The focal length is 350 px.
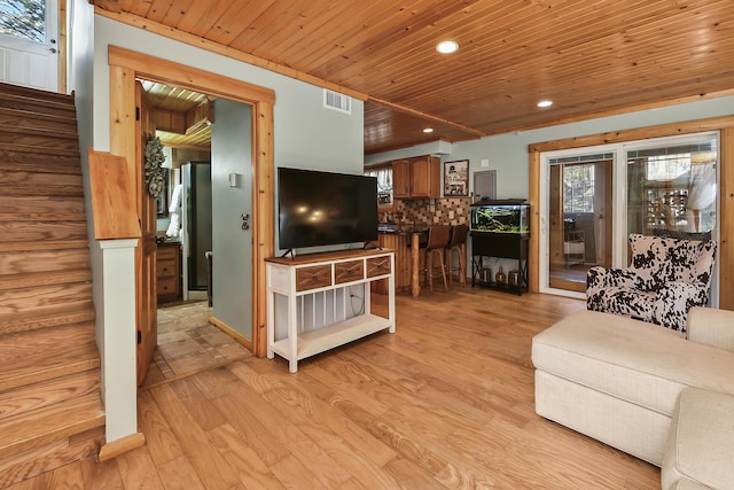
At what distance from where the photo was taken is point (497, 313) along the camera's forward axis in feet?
13.0

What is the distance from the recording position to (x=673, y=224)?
4.01 meters

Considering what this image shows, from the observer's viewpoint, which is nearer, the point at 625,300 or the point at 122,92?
the point at 122,92

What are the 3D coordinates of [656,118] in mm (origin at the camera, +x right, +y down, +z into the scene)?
(3315, -1444, 3965)

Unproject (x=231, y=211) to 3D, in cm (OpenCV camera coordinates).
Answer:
(-126, -31, 321)

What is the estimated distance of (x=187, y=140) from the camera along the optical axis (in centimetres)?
493

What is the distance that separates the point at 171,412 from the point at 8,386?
2.51 feet

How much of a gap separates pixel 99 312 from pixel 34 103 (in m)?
2.90

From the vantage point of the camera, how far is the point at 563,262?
4.94m

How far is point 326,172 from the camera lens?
2924 mm

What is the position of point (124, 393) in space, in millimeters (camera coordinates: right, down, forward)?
(-1172, 715, 1674)

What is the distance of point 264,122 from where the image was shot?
2.75 m

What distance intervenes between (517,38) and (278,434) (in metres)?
3.01

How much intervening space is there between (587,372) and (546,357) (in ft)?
0.64

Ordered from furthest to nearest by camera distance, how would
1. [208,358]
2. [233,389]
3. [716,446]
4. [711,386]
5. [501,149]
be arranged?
[501,149] → [208,358] → [233,389] → [711,386] → [716,446]

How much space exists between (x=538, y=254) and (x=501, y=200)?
37.1 inches

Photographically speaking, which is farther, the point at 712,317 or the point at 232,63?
the point at 232,63

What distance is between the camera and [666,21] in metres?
2.27

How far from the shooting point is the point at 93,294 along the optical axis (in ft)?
7.22

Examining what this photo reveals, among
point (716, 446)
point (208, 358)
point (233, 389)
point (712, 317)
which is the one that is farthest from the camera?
point (208, 358)

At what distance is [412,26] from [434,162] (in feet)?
12.4

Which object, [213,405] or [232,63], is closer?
[213,405]

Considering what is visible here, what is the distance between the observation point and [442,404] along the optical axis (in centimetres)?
208
